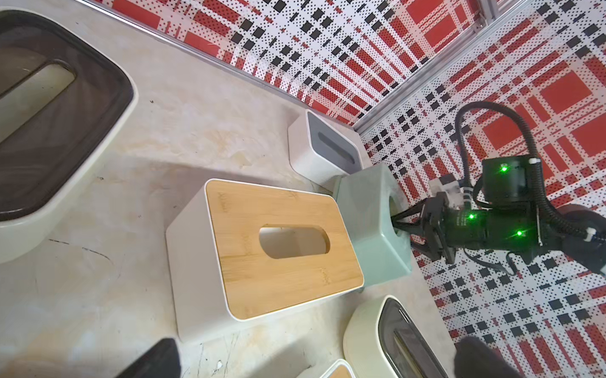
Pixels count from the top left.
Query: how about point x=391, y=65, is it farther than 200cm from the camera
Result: no
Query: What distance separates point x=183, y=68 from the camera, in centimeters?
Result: 48.4cm
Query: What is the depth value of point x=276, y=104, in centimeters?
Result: 64.0cm
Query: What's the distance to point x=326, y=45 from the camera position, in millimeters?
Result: 672mm
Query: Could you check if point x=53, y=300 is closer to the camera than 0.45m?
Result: yes
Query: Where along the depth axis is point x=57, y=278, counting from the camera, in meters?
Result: 0.248m
